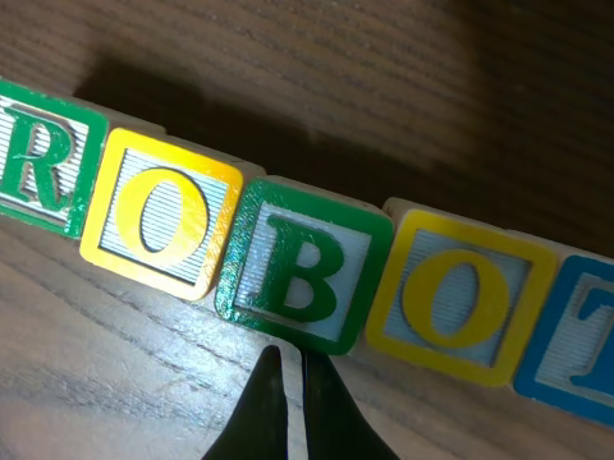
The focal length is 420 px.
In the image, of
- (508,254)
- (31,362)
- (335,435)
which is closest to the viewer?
(335,435)

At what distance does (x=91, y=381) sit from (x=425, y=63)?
131 millimetres

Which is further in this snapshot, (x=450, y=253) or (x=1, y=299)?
(x=1, y=299)

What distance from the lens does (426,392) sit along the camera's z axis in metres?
0.116

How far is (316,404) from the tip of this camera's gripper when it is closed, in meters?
0.028

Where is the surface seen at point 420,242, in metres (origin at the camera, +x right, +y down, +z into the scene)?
(0.021, 0.002, 0.080)

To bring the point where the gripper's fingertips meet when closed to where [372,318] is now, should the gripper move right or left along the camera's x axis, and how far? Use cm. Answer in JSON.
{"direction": "right", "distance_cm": 1.9}

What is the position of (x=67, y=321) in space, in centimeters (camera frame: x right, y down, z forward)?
(-7.2, 2.8, 12.1)

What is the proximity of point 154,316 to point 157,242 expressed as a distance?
4.4 centimetres

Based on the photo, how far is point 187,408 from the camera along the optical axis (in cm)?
12.2

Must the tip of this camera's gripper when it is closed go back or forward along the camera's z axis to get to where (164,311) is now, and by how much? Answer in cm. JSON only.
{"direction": "forward", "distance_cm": 2.3}

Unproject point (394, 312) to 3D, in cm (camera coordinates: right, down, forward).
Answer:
(1.7, 1.6, 8.3)

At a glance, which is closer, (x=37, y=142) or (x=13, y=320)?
(x=37, y=142)

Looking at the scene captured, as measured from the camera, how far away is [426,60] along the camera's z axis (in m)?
0.104

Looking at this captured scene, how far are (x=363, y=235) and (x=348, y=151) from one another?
0.114ft

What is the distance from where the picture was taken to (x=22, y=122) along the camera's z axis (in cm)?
8.2

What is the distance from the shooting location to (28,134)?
3.24 inches

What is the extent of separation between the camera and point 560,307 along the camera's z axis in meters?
0.079

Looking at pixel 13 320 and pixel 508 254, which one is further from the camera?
pixel 13 320

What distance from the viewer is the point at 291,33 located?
0.344ft

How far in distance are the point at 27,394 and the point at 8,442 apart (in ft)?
0.064

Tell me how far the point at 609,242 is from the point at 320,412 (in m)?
0.088

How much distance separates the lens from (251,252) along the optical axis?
83mm

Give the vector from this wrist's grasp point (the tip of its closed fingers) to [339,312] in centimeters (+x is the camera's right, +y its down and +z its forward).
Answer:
(1.2, -1.8, -1.2)

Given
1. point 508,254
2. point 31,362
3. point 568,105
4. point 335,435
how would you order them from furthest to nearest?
point 31,362 → point 568,105 → point 508,254 → point 335,435

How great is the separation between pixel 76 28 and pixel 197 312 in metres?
0.085

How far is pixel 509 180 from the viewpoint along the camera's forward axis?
107 millimetres
